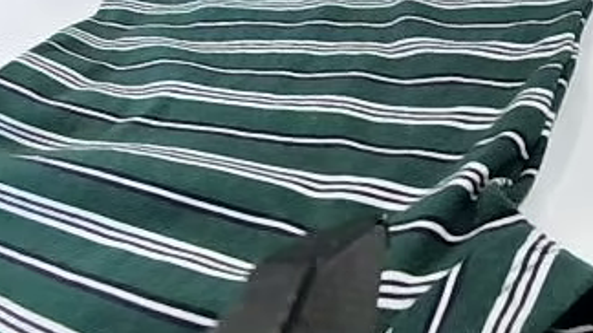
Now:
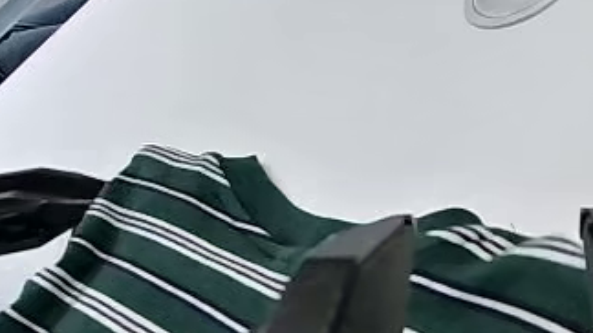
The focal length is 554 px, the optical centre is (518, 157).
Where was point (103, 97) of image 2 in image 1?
out of view
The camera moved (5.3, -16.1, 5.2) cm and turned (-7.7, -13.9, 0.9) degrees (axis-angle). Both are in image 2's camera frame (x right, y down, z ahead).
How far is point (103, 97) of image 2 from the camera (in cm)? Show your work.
Same point in image 1: out of view, so can't triangulate
Estimated depth ≈ 51.5 cm
